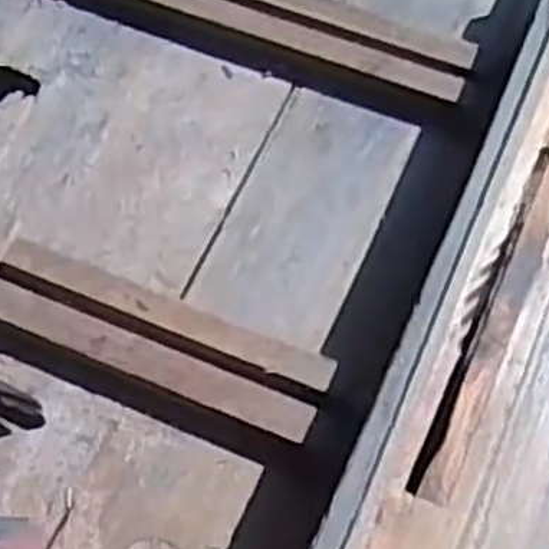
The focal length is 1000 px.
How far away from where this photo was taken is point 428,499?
21.96 inches

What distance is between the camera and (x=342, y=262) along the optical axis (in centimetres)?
63.6

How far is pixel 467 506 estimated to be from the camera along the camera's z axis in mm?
556

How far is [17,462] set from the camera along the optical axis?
554mm

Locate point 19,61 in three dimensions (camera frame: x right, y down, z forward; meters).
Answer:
(-0.183, -0.153, 0.718)

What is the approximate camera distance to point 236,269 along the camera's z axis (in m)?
0.633

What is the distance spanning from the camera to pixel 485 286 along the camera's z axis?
636 millimetres

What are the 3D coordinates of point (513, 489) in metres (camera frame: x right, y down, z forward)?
(0.135, 0.122, 0.564)

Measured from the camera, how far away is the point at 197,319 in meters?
0.589

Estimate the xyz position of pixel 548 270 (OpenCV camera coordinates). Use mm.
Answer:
(174, -2, 645)

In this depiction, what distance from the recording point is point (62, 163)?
673 mm

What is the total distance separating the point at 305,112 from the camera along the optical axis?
2.302 feet
